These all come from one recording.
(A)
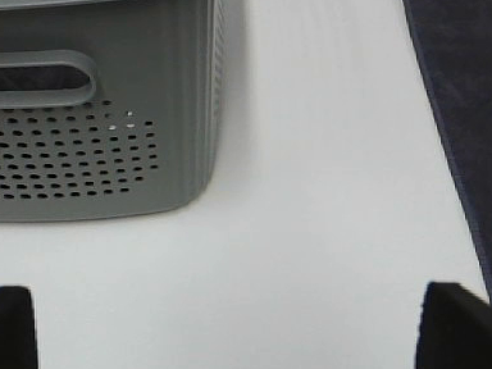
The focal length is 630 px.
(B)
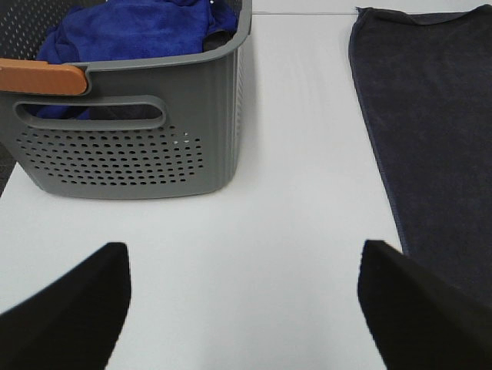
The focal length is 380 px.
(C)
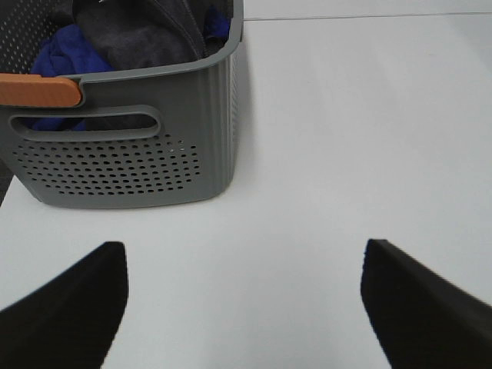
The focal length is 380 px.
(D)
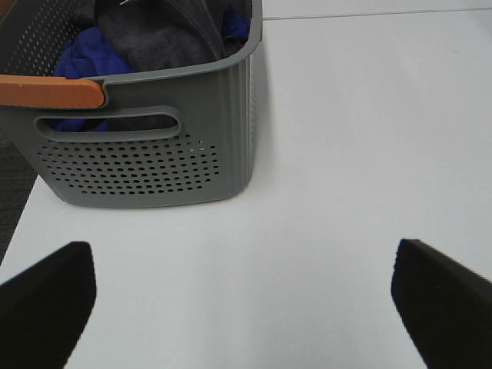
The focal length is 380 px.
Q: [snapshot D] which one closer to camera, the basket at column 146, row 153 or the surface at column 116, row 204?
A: the basket at column 146, row 153
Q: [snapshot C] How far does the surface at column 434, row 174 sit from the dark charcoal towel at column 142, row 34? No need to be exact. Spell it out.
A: thirty-nine centimetres
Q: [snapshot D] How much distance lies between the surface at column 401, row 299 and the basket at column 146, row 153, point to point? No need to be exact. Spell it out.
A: twenty-nine centimetres
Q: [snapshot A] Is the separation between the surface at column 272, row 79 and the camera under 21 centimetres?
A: no
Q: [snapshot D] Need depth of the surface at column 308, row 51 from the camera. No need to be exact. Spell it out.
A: sixty-three centimetres
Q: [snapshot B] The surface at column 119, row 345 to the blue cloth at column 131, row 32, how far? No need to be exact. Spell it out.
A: thirty-four centimetres
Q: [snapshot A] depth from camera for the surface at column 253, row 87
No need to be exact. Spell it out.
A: fifty-two centimetres
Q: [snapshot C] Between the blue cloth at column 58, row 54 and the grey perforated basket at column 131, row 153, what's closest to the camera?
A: the grey perforated basket
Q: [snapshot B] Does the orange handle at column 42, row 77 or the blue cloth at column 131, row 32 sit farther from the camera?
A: the blue cloth
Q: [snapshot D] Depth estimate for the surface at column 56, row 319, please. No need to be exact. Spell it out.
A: ten centimetres
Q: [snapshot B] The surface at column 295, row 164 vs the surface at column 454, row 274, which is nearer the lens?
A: the surface at column 454, row 274
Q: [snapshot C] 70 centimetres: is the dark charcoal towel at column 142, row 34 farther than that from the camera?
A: no
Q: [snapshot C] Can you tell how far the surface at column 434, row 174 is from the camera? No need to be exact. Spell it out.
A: forty-six centimetres
